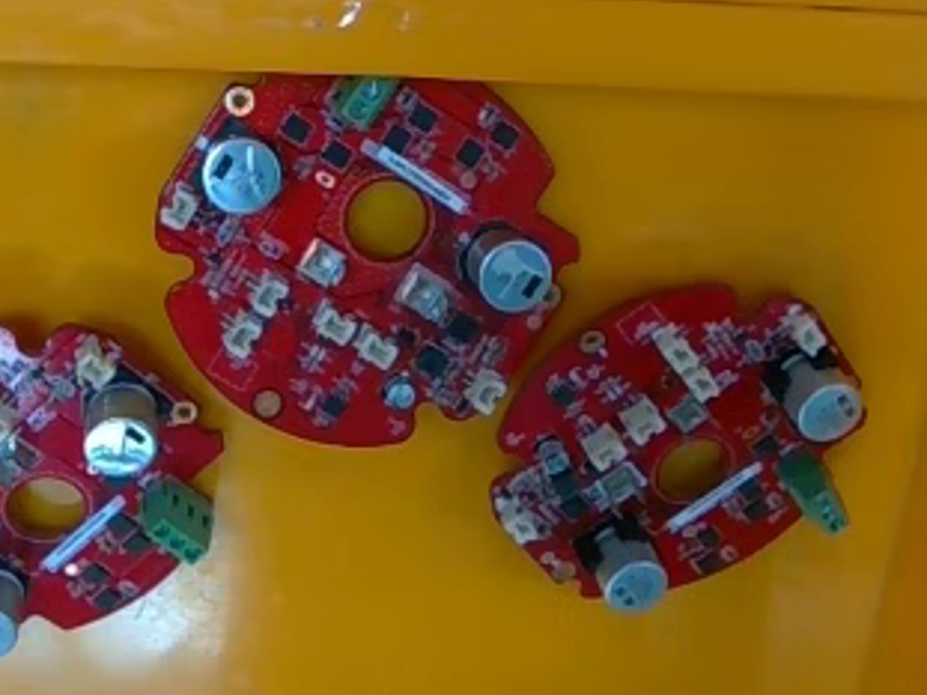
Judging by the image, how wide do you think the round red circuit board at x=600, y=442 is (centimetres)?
It measures about 8.9 centimetres.
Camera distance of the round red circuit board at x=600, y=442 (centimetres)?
Its depth is about 27.8 centimetres.
